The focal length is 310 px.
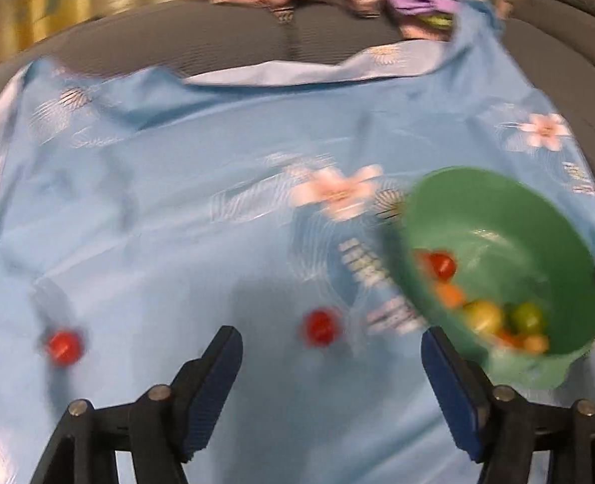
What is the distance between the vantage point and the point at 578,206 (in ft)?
1.185

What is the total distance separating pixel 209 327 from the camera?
0.761 feet

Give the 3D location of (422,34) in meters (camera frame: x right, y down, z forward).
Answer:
(0.275, -0.493, 0.556)

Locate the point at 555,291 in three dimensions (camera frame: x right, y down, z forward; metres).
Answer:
(0.262, 0.050, 0.229)

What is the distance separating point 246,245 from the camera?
282 millimetres

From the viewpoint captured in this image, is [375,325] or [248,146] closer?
[375,325]

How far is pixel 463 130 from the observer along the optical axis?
0.520 metres

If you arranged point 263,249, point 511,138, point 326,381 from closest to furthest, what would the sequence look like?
point 326,381 → point 263,249 → point 511,138

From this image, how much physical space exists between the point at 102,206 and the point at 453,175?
356 millimetres

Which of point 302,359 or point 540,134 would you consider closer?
point 302,359

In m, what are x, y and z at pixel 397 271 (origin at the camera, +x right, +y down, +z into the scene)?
(0.080, 0.024, 0.236)

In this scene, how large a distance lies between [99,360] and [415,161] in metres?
0.446

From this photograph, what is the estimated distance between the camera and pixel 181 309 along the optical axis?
0.239m

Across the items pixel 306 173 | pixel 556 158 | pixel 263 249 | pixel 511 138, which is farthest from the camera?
pixel 511 138

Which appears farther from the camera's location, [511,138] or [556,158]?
[511,138]

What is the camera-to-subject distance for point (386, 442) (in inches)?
6.57

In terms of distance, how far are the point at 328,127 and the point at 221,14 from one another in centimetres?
30.5

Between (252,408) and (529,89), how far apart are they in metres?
0.818

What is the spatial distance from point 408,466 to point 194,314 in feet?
0.639

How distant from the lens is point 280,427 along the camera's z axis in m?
0.182

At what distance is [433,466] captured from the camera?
13.4 centimetres

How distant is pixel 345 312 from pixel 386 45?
53.0cm

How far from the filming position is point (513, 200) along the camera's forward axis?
26.5 centimetres
